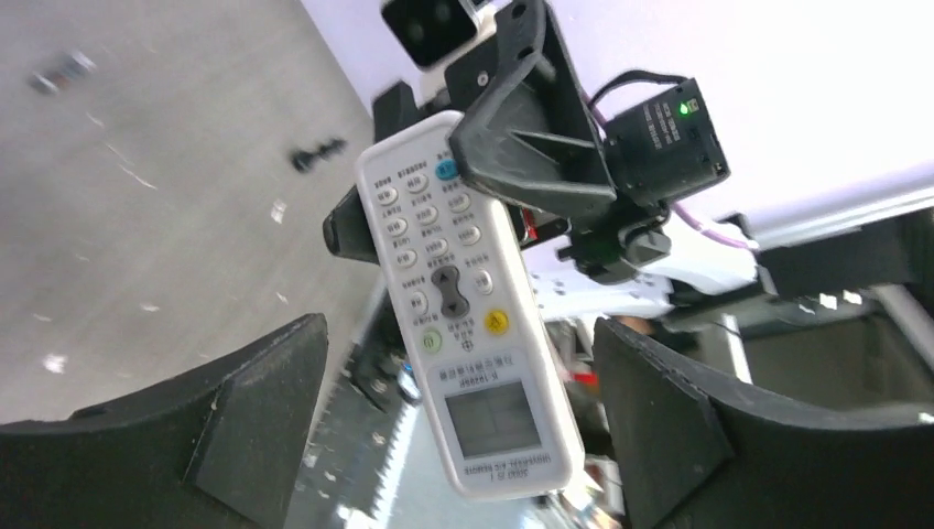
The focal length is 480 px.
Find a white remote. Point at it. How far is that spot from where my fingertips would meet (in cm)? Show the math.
Where the fingertips would meet: at (457, 324), depth ≈ 14.9 cm
White remote: at (507, 438), depth ≈ 14.9 cm
Forward = object depth − fingertip depth = 14.9 − 14.9 = 0.0 cm
Right of the fingertips ≈ 1.6 cm
Down from the fingertips ≈ 3.6 cm
Total distance = √(forward² + right² + down²) = √(0.0² + 1.6² + 3.6²) = 3.9 cm
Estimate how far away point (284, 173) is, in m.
0.497
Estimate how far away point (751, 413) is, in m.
0.071
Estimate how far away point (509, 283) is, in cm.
14.8
